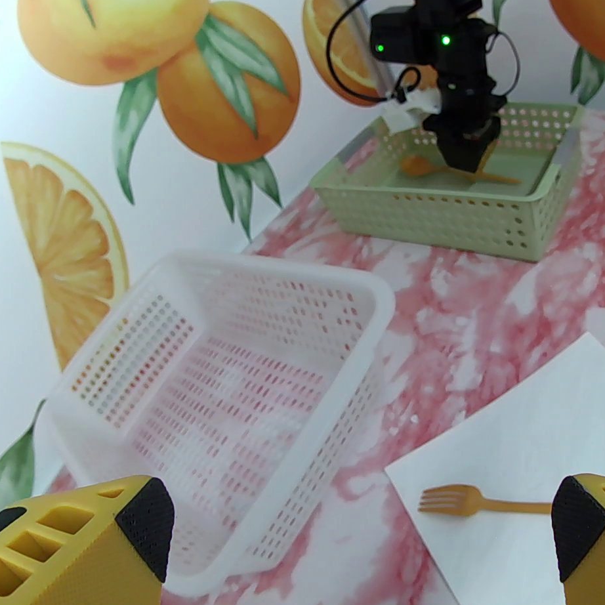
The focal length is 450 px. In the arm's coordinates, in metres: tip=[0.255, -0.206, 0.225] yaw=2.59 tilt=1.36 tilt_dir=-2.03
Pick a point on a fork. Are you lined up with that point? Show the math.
Fork: at (457, 499)
Spot straight below the gripper: (477, 596)
Error right in the image ≈ -0.002 m
Error up in the image ≈ 0.073 m
Image right, in the arm's axes = (cos(yaw), sin(yaw)) = (cos(2.59), sin(2.59)) = (-0.852, 0.524)
Image up, in the arm's axes = (-sin(yaw), cos(yaw)) = (-0.524, -0.852)
Move = error right × image right + error up × image up = -0.002 × (-0.852, 0.524) + 0.073 × (-0.524, -0.852) = (-0.037, -0.063) m
Goal = tip + move = (0.255, -0.206) + (-0.037, -0.063) = (0.218, -0.269) m
Distance to move = √((-0.037)² + (-0.063)²) = 0.073 m
Lined up (within 0.02 m)? 0.073 ≥ 0.02, so no
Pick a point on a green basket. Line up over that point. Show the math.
Green basket: at (494, 219)
Spot straight below the gripper: (477, 596)
Error right in the image ≈ 0.090 m
Error up in the image ≈ 0.301 m
Image right, in the arm's axes = (cos(yaw), sin(yaw)) = (cos(2.59), sin(2.59)) = (-0.852, 0.524)
Image up, in the arm's axes = (-sin(yaw), cos(yaw)) = (-0.524, -0.852)
Move = error right × image right + error up × image up = 0.090 × (-0.852, 0.524) + 0.301 × (-0.524, -0.852) = (-0.234, -0.209) m
Goal = tip + move = (0.255, -0.206) + (-0.234, -0.209) = (0.021, -0.415) m
Distance to move = √((-0.234)² + (-0.209)²) = 0.314 m
Already lined up (within 0.02 m)? 0.314 ≥ 0.02, so no
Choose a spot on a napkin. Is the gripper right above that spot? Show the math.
Napkin: at (582, 415)
Spot straight below the gripper: (477, 596)
Error right in the image ≈ 0.101 m
Error up in the image ≈ 0.114 m
Image right, in the arm's axes = (cos(yaw), sin(yaw)) = (cos(2.59), sin(2.59)) = (-0.852, 0.524)
Image up, in the arm's axes = (-sin(yaw), cos(yaw)) = (-0.524, -0.852)
Move = error right × image right + error up × image up = 0.101 × (-0.852, 0.524) + 0.114 × (-0.524, -0.852) = (-0.146, -0.044) m
Goal = tip + move = (0.255, -0.206) + (-0.146, -0.044) = (0.109, -0.250) m
Distance to move = √((-0.146)² + (-0.044)²) = 0.152 m
Lined up (within 0.02 m)? 0.152 ≥ 0.02, so no
